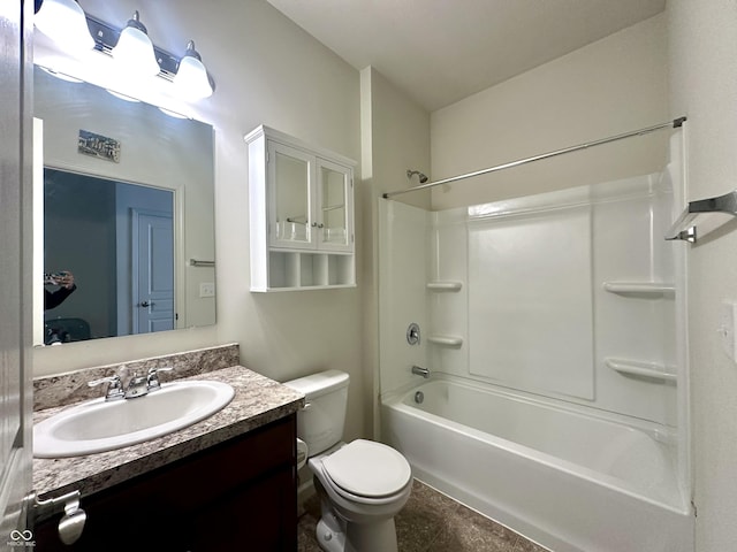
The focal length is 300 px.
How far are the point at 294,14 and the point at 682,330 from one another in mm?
2385

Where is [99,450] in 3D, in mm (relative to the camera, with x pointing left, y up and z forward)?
(638, -414, 711)

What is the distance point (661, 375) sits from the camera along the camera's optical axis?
1527 millimetres

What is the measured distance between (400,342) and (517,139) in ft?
5.52

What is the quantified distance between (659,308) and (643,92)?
4.00 ft

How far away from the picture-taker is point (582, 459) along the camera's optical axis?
5.62ft

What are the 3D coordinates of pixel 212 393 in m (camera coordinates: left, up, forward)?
(0.56, -0.43, 1.08)

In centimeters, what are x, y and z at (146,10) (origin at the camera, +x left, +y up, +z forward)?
(87, 104, 118)

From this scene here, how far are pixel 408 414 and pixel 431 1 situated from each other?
230cm

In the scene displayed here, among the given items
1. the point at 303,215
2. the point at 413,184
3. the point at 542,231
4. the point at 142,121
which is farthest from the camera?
the point at 413,184

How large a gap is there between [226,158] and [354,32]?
110cm

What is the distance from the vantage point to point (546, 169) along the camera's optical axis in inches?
80.4

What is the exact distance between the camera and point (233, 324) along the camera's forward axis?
1408 millimetres

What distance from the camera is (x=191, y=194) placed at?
4.25ft

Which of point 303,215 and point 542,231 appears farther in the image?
point 542,231

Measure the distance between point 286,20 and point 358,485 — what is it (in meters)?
2.33

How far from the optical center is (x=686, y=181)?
1145mm

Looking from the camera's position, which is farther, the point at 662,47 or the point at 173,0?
the point at 662,47

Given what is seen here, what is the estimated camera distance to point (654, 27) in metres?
1.65

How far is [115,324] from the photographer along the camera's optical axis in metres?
1.08

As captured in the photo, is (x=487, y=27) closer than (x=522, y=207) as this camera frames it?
Yes

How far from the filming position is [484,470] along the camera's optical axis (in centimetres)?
153

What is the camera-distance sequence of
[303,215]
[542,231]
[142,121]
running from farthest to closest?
1. [542,231]
2. [303,215]
3. [142,121]
